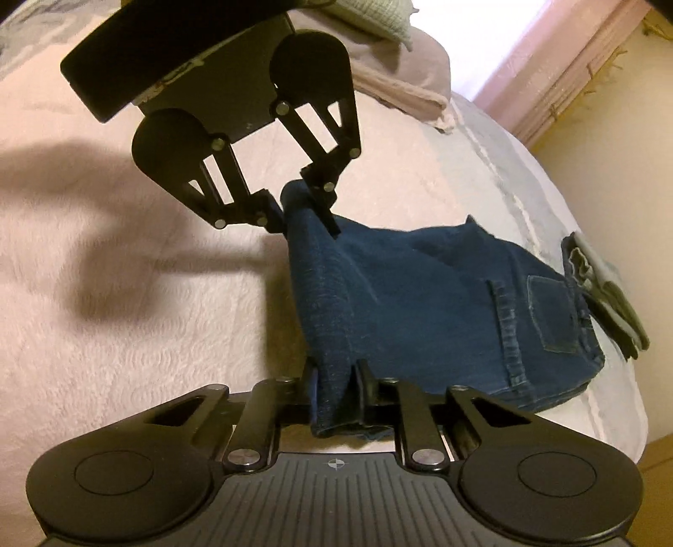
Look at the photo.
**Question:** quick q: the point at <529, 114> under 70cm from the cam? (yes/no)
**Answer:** No.

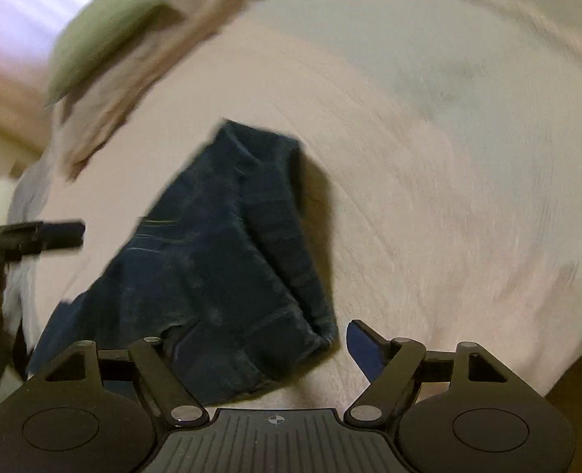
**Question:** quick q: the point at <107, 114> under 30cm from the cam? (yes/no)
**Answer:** No.

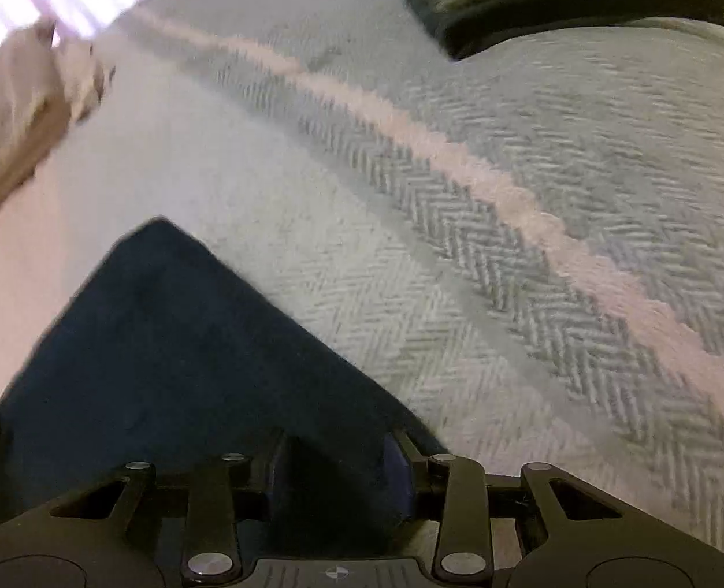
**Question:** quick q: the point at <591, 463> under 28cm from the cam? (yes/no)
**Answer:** Yes.

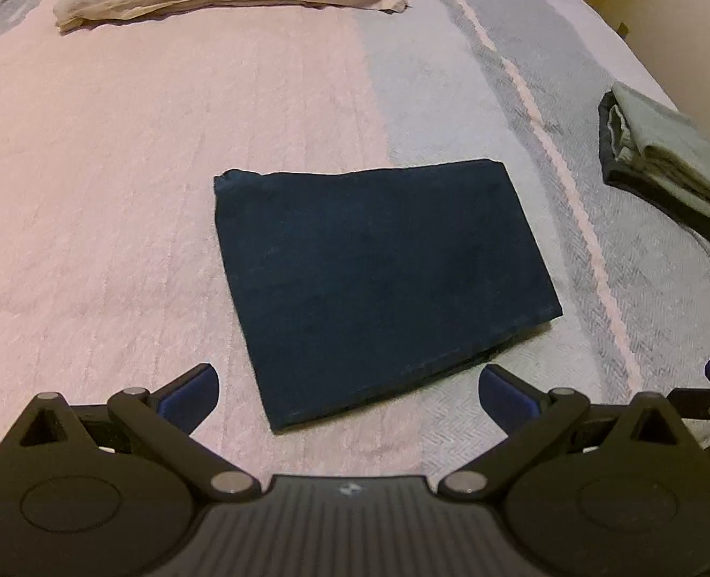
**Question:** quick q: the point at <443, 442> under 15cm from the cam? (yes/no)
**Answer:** No.

